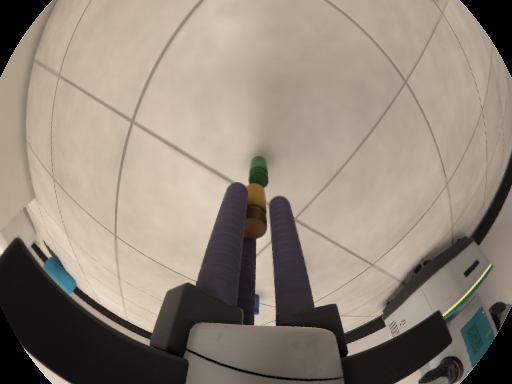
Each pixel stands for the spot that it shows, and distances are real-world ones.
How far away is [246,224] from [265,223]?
0.52 inches

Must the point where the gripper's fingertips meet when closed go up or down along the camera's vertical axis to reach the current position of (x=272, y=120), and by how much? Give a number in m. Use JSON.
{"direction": "up", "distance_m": 0.099}

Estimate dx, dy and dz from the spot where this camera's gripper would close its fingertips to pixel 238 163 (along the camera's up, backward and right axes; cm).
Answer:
(4.9, -8.3, -2.2)

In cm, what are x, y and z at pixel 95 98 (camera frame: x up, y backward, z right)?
(16.0, -16.1, -27.4)

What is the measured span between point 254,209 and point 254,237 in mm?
21

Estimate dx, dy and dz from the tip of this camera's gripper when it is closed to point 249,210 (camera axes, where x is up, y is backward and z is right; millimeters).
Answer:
(-3, 19, -4)

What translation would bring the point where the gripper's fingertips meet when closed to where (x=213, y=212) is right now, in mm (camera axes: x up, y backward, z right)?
(-23, -124, -67)

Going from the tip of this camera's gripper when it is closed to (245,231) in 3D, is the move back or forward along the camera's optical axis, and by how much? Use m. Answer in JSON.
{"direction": "back", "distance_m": 0.022}

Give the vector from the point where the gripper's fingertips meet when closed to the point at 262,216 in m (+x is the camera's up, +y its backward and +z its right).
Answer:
(-0.007, 0.022, 0.006)

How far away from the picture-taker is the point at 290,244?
84mm

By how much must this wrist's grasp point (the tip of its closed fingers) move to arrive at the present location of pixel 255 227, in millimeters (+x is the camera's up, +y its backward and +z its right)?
(-15, 24, 1)

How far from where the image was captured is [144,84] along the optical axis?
16.5 cm

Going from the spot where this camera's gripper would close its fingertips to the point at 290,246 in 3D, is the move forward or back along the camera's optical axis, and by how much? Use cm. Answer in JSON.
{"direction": "back", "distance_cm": 5.8}

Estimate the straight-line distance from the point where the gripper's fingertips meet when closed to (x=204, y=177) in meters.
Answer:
0.123

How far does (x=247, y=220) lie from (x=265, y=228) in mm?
14

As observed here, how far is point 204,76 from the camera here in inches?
6.58

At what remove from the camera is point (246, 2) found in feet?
0.373

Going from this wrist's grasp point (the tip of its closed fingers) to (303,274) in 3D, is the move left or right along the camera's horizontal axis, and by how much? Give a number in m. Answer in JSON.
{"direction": "right", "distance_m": 0.023}

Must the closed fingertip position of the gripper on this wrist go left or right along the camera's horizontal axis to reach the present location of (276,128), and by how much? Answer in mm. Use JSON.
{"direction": "right", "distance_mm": 27}

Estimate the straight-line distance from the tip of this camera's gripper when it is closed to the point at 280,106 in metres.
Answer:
0.127
